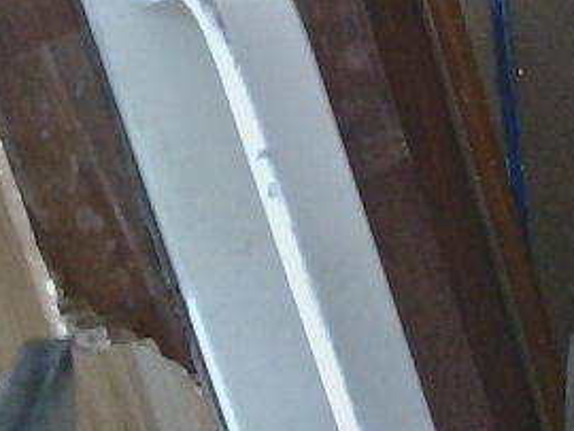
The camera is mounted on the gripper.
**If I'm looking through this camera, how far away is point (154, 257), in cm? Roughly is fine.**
18

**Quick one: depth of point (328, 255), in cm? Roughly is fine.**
15

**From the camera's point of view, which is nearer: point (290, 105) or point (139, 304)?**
point (290, 105)

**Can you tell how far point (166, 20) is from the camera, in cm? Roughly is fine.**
17

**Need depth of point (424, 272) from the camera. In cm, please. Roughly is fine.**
21

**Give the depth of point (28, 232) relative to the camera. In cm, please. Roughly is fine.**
17

